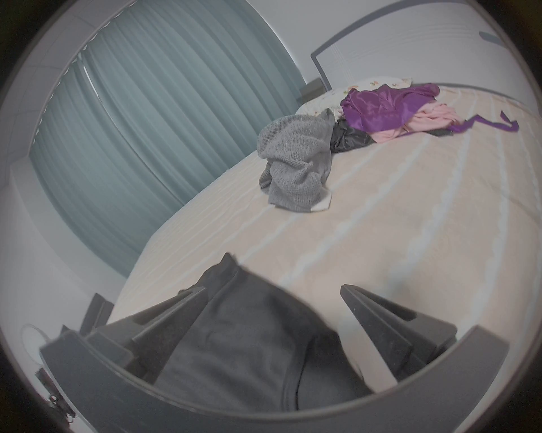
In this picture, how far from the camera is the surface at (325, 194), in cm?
21.2 cm.
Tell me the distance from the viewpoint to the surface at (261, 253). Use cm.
20.6 cm.
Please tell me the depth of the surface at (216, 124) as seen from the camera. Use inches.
43.8 in.
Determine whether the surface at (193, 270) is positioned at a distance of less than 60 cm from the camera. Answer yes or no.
Yes.
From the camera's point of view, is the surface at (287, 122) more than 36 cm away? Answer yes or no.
No.
